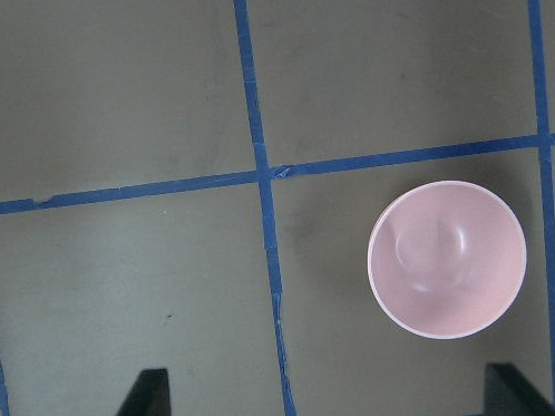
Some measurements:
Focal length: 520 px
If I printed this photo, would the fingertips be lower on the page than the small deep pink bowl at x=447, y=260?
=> Yes.
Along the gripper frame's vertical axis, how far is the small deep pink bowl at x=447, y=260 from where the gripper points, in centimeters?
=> 2.9 cm down.
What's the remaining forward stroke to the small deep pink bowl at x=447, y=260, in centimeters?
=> 27.7 cm.
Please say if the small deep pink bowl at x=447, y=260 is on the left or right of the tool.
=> Right.
